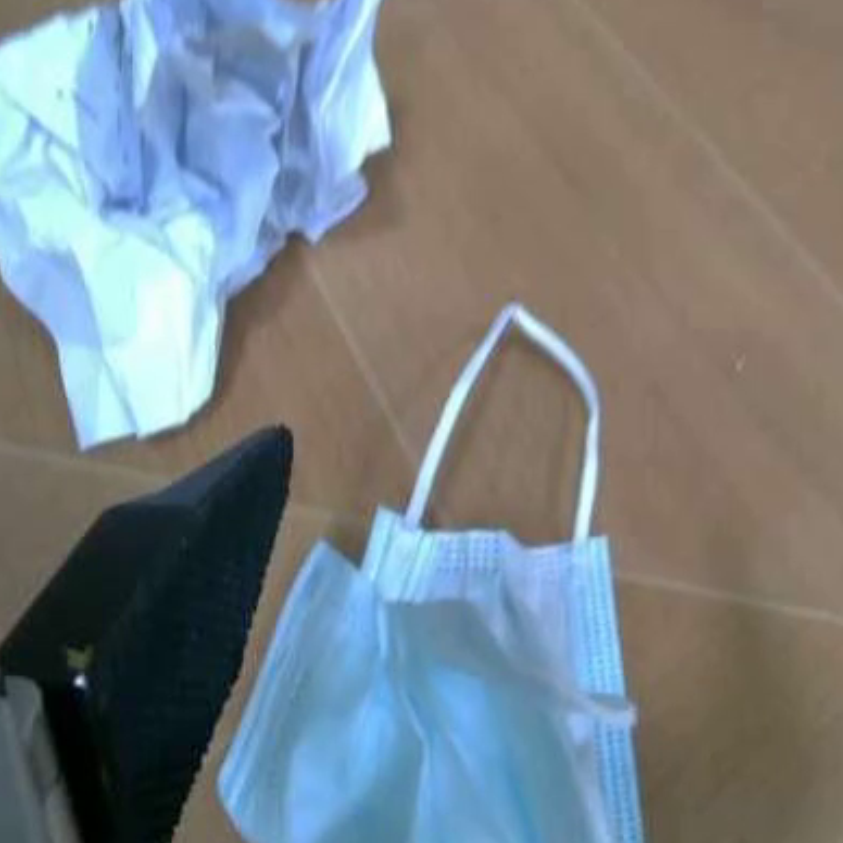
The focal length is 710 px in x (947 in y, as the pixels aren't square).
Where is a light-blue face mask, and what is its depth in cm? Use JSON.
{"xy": [455, 783], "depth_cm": 18.6}
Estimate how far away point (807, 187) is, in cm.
27.2
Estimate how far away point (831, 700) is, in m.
0.208
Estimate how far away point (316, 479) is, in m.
0.242
